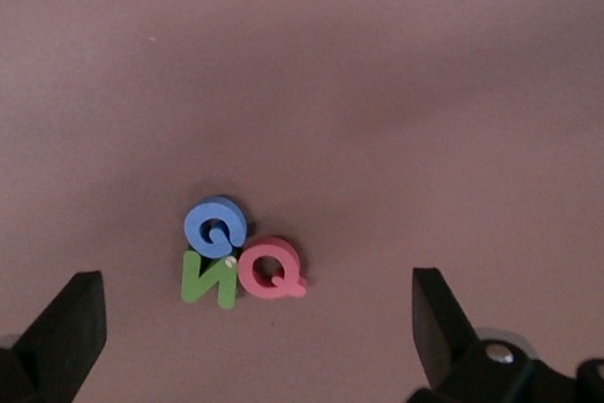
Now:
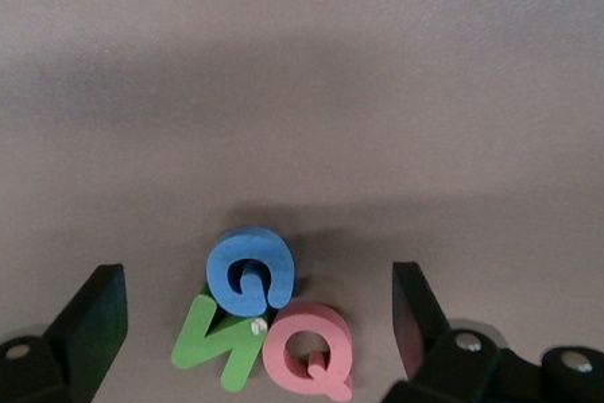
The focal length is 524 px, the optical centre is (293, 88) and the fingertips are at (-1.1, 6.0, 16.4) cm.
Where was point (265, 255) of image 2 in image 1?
[222, 215]
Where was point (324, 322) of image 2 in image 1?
[273, 248]
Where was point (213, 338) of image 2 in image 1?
[205, 277]
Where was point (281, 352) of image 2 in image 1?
[250, 274]
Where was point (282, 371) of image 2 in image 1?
[255, 286]
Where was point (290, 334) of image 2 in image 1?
[253, 261]
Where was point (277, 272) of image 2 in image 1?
[232, 225]
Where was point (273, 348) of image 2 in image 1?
[244, 273]
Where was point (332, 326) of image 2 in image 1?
[279, 249]
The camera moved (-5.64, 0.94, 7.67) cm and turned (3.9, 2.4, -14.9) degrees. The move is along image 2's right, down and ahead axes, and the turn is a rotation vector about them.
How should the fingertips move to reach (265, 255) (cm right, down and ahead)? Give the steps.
Same point in image 1: (222, 215)
Lens distortion: small
Corrected for the turn = (222, 215) rotated by (-3.9, -2.4, 14.9) degrees = (162, 228)
Shift in x = 162 − 265 = -103 px
Pixels from centre = 162 − 293 = -131 px
Depth = (focal length × move right − pixels from centre × move ahead) ÷ shift = (524 × (-5.64) − (-131) × 7.67) ÷ (-103) = (-2955.36 − (-1004.77)) ÷ (-103) = -1950.59 ÷ (-103) = 18.9 cm
Right of the camera = (x − centre x) × depth ÷ focal length = (265 − 293) × 18.9 ÷ 524 = -1.0 cm
Down from the camera = (y − centre y) × depth ÷ focal length = (255 − 88) × 18.9 ÷ 524 = 6.0 cm
From the fingertips = (right, down, depth) − fingertips = (-1.0, 6.0, 18.9) − (-1.1, 6.0, 16.4) = (0.1, 0.0, 2.5) cm
Between the fingers? no
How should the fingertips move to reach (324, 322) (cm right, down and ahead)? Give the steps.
Same point in image 1: (273, 248)
Lens distortion: small
Corrected for the turn = (273, 248) rotated by (-3.9, -2.4, 14.9) degrees = (204, 274)
Shift in x = 204 − 324 = -120 px
Pixels from centre = 204 − 293 = -89 px
Depth = (focal length × move right − pixels from centre × move ahead) ÷ shift = (524 × (-5.64) − (-89) × 7.67) ÷ (-120) = (-2955.36 − (-682.63)) ÷ (-120) = -2272.73 ÷ (-120) = 18.9 cm
Right of the camera = (x − centre x) × depth ÷ focal length = (324 − 293) × 18.9 ÷ 524 = 1.1 cm
Down from the camera = (y − centre y) × depth ÷ focal length = (322 − 88) × 18.9 ÷ 524 = 8.4 cm
From the fingertips = (right, down, depth) − fingertips = (1.1, 8.4, 18.9) − (-1.1, 6.0, 16.4) = (2.2, 2.4, 2.5) cm
Between the fingers? no
